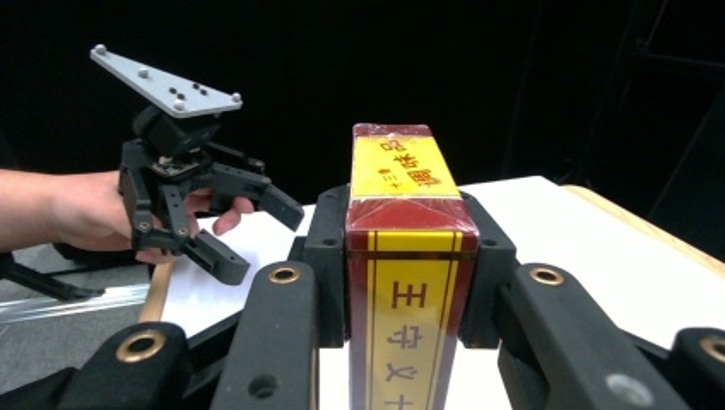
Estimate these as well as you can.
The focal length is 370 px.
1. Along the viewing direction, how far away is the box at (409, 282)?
8 centimeters.
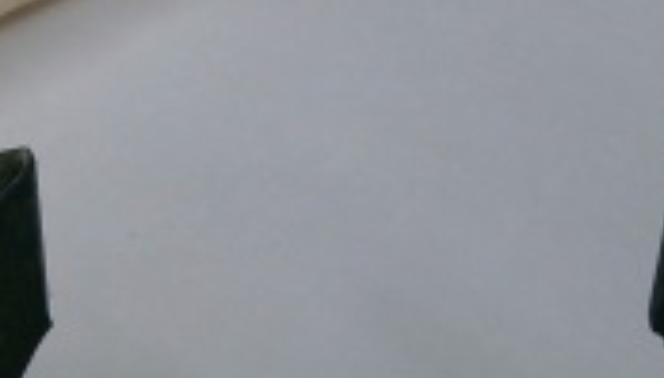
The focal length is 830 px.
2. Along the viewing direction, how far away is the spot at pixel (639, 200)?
24 centimeters.
